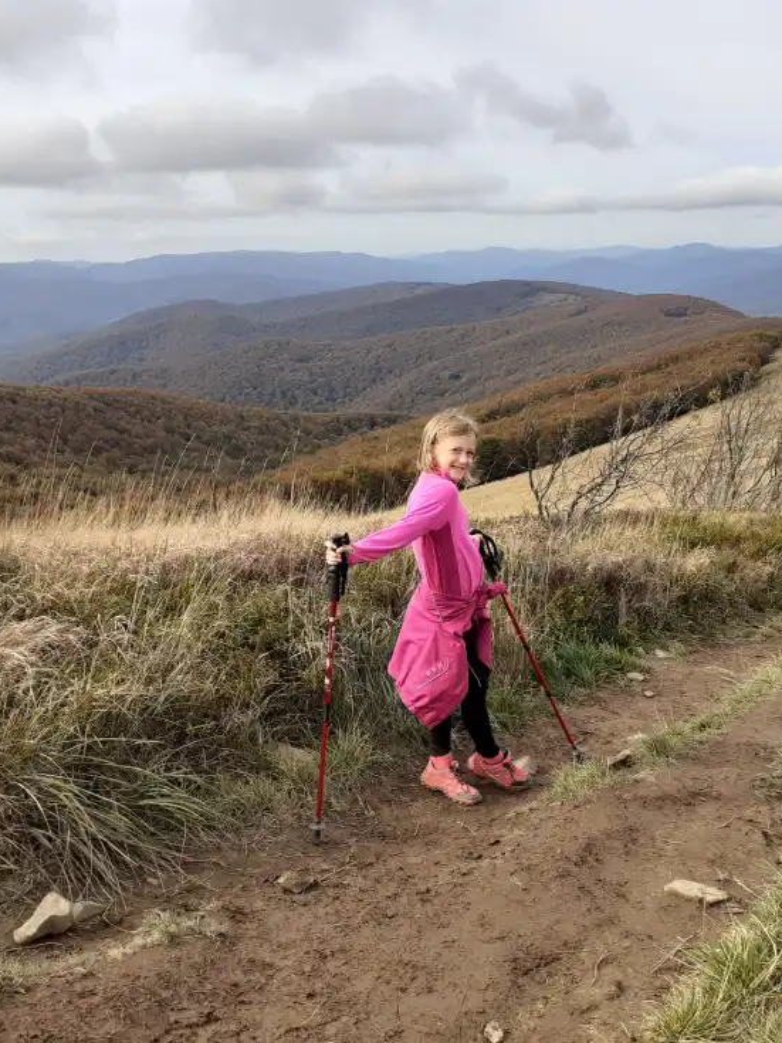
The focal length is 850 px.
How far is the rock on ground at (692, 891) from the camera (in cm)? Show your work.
Endpoints: (667, 883), (726, 901)
Physical size ~ 24.8 cm
Size in the image = sqrt((726 - 667)**2 + (901 - 883)**2) = 62 px
Depth = focal length * physical size / size in the image = 850 * 24.8 / 62 = 340.0 cm
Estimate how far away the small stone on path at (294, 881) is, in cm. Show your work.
Endpoints: (274, 882), (319, 882)
Physical size ~ 20.1 cm
Size in the image = 319 - 274 = 45 px
Depth = focal length * physical size / size in the image = 850 * 20.1 / 45 = 379.7 cm
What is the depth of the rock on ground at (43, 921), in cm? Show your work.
Endpoints: (62, 895), (18, 945)
Physical size ~ 25.6 cm
Size in the image = sqrt((62 - 18)**2 + (945 - 895)**2) = 67 px
Depth = focal length * physical size / size in the image = 850 * 25.6 / 67 = 324.8 cm
